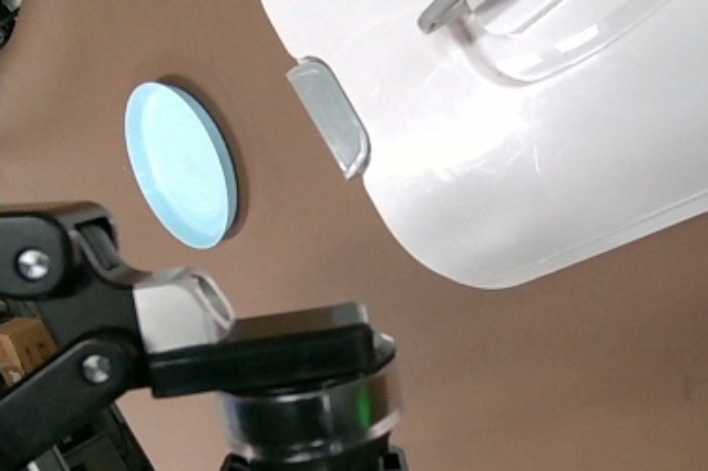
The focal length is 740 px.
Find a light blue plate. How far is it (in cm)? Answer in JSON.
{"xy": [180, 157], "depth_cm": 79.2}
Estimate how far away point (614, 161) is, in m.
0.288
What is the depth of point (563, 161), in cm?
30.3
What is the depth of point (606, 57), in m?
0.273
